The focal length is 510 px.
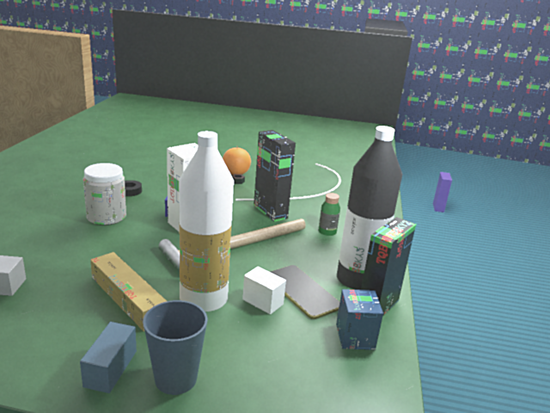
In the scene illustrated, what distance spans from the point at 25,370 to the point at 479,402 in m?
1.614

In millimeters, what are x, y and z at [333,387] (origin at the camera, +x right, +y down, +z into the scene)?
(86, 269, 765)

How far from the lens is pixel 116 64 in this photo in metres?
2.136

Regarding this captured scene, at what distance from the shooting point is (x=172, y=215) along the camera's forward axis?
45.38 inches

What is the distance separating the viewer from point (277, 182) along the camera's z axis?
3.880 feet

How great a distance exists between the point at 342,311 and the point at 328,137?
108.7 centimetres

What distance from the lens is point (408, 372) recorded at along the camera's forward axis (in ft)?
2.646

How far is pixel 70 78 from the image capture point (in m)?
2.604

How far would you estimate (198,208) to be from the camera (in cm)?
81.0

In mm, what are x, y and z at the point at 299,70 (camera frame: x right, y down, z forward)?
(96, -532, 2017)

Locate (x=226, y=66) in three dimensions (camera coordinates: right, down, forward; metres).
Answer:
(-0.196, -0.563, 2.059)

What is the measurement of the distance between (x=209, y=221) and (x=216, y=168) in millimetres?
87

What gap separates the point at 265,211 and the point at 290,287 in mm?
316

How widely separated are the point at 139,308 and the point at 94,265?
0.536 ft

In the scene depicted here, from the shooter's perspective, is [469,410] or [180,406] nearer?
[180,406]

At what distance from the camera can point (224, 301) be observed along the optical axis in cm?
92.0

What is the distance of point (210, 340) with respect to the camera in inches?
32.82

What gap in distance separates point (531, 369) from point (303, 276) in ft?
4.789

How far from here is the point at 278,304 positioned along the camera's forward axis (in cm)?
92.1
